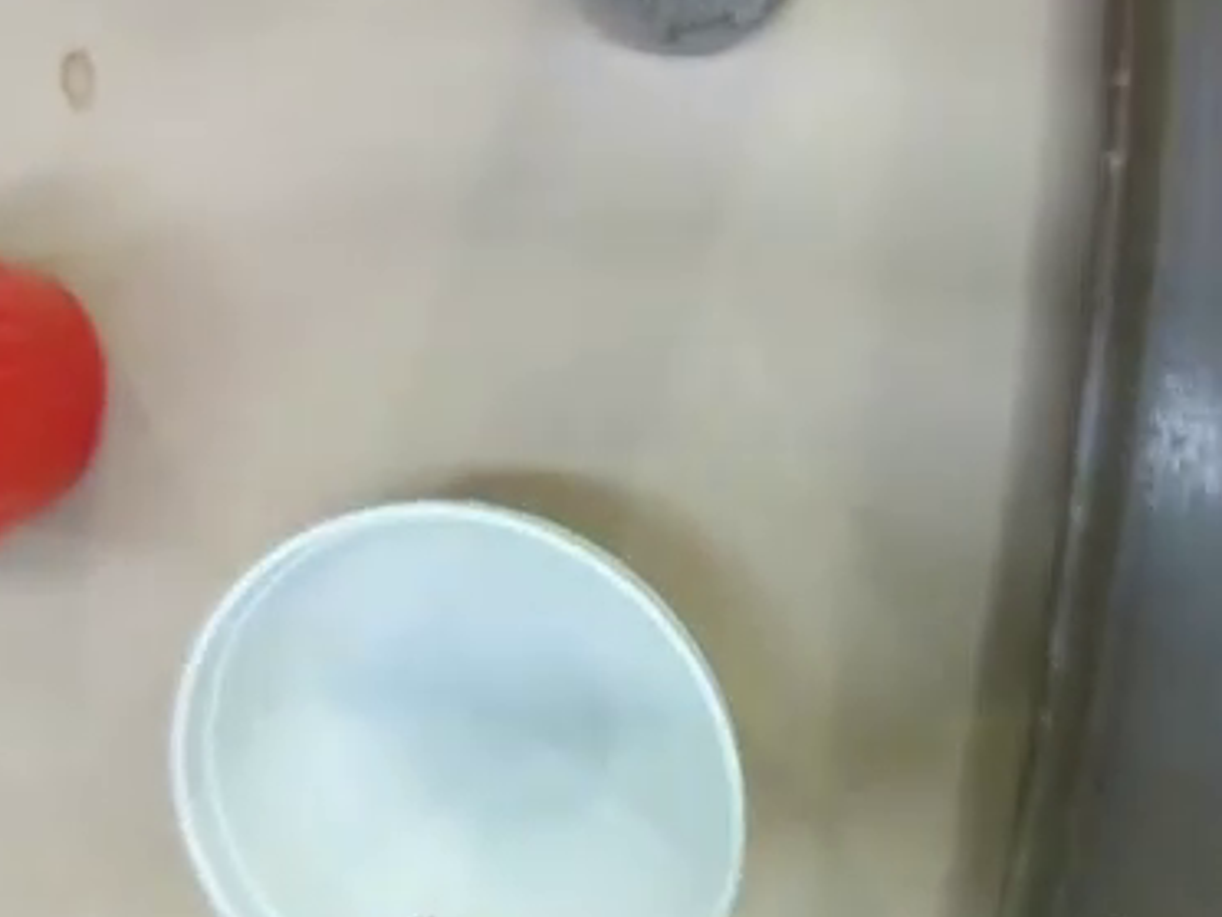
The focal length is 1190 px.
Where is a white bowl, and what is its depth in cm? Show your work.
Pixel: (461, 777)
Endpoints: (181, 671), (736, 884)
Size in pixels = √((736 − 181)² + (884 − 671)²) = 594 px
True size ≈ 12.2 cm
Distance from the camera = focal length × true size ÷ size in pixels = 1190 × 12.2 ÷ 594 = 24.4 cm
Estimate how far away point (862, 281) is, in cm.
23.4
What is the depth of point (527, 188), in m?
0.233
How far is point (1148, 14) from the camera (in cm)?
21.2
